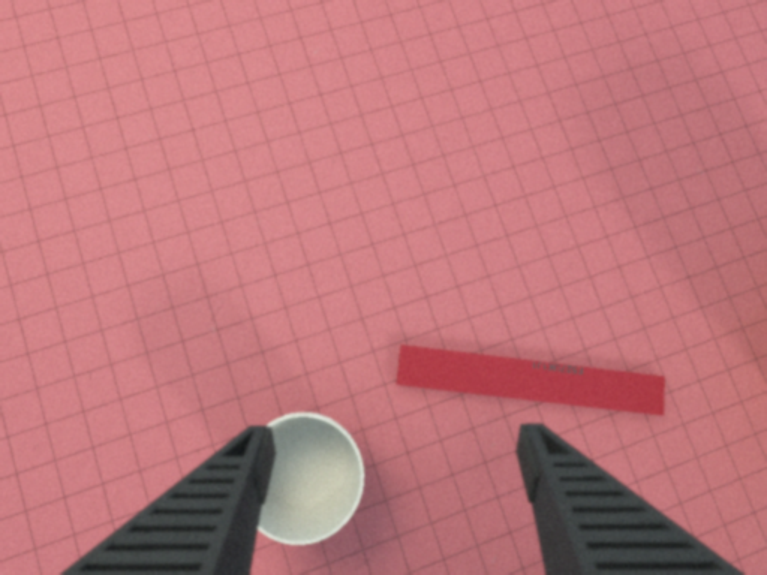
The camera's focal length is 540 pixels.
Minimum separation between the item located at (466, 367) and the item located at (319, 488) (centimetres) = 3.5
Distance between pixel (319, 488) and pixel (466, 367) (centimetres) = 9.0
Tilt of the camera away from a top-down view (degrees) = 10
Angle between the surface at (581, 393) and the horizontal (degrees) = 0
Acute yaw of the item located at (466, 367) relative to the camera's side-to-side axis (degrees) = 7
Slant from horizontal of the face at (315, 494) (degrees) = 1
